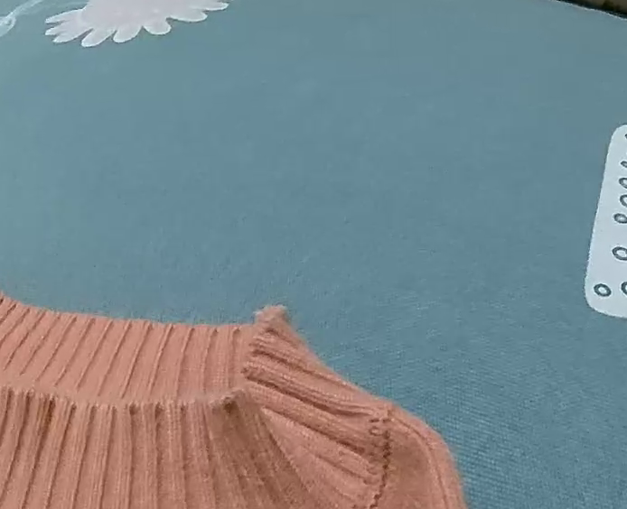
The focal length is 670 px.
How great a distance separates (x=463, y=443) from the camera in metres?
0.17

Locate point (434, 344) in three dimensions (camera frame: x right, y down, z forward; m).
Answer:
(0.037, 0.027, 0.201)

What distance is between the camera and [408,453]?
13.8 centimetres

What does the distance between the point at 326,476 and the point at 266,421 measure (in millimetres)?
19

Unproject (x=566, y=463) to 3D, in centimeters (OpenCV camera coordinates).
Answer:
(6.7, 5.5, 16.4)

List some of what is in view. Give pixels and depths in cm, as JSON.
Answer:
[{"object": "thick ribbed collar", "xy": [126, 426], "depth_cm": 15.6}]

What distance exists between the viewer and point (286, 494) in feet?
0.46

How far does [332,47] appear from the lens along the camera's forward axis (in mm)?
384

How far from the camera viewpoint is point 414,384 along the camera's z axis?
0.19m

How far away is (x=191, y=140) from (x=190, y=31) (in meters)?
0.15

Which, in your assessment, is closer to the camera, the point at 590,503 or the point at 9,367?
the point at 590,503

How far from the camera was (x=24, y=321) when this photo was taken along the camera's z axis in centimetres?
20.2

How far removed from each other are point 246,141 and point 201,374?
159 mm

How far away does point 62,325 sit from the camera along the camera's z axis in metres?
0.20

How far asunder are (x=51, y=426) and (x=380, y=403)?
8.6 centimetres

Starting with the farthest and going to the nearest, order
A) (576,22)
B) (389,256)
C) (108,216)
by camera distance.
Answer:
1. (576,22)
2. (108,216)
3. (389,256)

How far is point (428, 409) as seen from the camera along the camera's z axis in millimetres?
182
